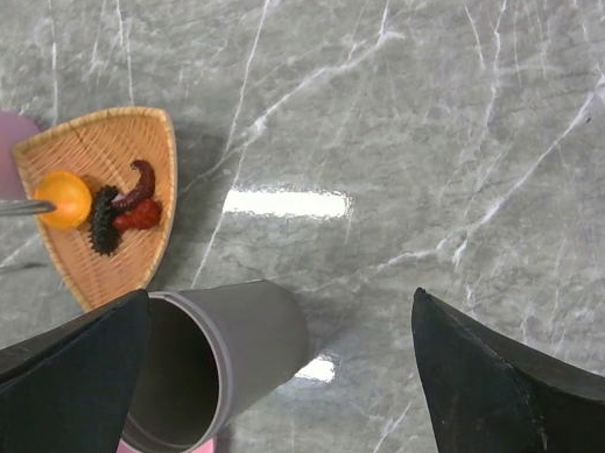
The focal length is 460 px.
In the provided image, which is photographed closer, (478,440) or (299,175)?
(478,440)

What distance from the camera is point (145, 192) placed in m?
0.456

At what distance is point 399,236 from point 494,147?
104 millimetres

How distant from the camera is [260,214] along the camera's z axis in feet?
1.439

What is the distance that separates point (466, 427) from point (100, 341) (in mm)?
89

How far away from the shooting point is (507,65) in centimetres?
37.1

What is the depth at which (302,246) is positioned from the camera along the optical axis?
42.3 centimetres

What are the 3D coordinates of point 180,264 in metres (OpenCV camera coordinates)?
(-0.125, 0.039, 0.466)

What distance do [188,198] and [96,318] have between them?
1.191ft

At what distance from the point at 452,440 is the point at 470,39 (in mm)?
356

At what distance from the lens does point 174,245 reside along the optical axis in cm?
47.0

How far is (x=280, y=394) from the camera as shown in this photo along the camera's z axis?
1.395ft

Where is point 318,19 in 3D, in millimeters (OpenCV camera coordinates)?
(15, -190, 426)

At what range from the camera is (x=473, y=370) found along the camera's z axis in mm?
97

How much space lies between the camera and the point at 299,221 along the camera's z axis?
16.74 inches

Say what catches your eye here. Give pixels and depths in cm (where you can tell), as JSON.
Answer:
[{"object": "orange ball", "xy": [65, 199], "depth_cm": 47.6}, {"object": "open grey tub", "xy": [216, 365]}]

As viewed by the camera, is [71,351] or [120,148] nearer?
[71,351]

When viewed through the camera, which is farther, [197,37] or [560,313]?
[197,37]
